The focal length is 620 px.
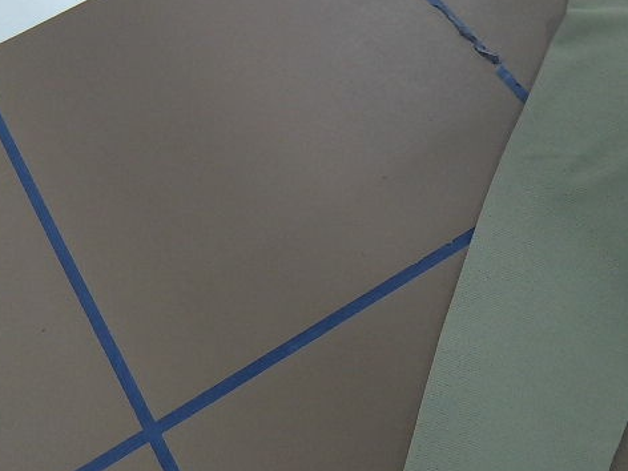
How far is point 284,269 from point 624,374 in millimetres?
257

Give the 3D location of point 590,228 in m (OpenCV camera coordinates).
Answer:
(0.214, -0.005, 0.494)

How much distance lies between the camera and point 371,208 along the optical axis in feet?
1.657

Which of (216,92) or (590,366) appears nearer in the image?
(590,366)

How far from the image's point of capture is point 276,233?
49.8 centimetres

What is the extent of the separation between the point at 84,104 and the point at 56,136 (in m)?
0.039

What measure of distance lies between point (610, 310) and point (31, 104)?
51.3cm

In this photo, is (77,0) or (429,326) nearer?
(429,326)

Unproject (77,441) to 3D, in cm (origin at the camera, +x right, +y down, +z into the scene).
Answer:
(-17.1, 14.9, 43.6)

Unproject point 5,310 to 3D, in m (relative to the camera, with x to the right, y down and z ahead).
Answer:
(-0.243, 0.059, 0.475)

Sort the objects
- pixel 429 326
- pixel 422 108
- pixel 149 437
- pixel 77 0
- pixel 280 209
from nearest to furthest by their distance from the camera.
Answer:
pixel 149 437, pixel 429 326, pixel 280 209, pixel 422 108, pixel 77 0

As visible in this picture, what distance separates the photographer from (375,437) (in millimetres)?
435

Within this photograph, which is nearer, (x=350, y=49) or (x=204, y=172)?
(x=204, y=172)

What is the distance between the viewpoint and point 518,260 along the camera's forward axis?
19.09 inches

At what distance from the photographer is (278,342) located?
46.3cm

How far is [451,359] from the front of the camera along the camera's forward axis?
0.455 m

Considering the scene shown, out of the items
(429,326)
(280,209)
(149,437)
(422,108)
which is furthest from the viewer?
(422,108)

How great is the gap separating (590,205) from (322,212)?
21.0 centimetres

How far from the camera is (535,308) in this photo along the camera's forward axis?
0.470 metres

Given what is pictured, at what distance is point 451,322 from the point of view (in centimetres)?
46.6

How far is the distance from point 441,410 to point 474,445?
0.102 ft

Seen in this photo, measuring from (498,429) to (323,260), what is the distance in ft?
0.574

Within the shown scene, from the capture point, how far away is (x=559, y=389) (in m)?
0.446
